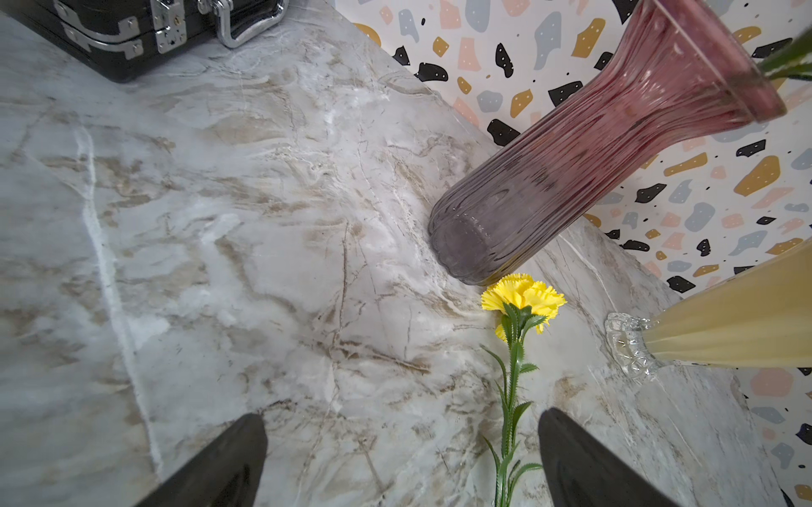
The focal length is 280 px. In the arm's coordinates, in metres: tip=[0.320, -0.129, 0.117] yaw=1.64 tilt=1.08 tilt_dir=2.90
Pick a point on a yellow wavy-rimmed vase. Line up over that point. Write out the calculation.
Yellow wavy-rimmed vase: at (725, 324)
Going straight down, the gripper lands at: (315, 431)
Gap right in the picture ≈ 0.359 m
Gap up in the picture ≈ 0.086 m
Picture right, in the arm's axes = (cos(yaw), sin(yaw)) = (cos(1.64), sin(1.64)) = (-0.069, 0.998)
Picture up, in the arm's axes = (-sin(yaw), cos(yaw)) = (-0.998, -0.069)
Move = gap right × picture right + gap up × picture up = 0.359 × (-0.069, 0.998) + 0.086 × (-0.998, -0.069) = (-0.111, 0.352) m
Goal = tip + move = (0.320, -0.129) + (-0.111, 0.352) = (0.209, 0.223) m
Length of the move = √((-0.111)² + 0.352²) = 0.369 m
Lined up to begin with (within 0.02 m)? 0.369 ≥ 0.02, so no
